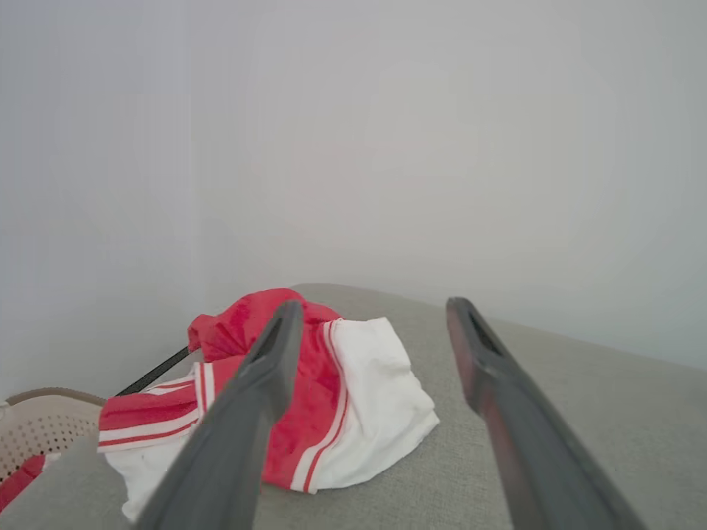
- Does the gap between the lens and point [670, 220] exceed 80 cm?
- no
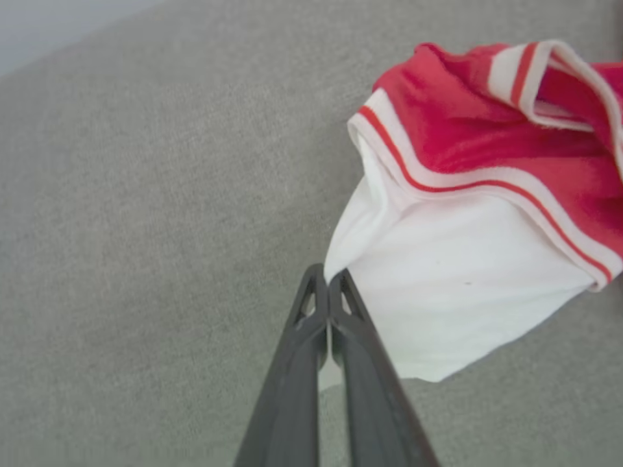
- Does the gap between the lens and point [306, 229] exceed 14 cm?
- yes
